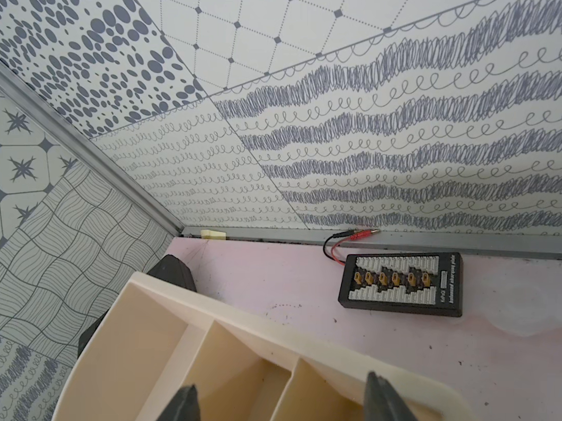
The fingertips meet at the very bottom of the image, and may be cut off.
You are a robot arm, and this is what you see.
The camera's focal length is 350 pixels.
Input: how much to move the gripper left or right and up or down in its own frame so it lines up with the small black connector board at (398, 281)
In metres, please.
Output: right by 0.142, down by 0.175
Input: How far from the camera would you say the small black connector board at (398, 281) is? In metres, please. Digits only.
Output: 0.417
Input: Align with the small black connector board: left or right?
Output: right
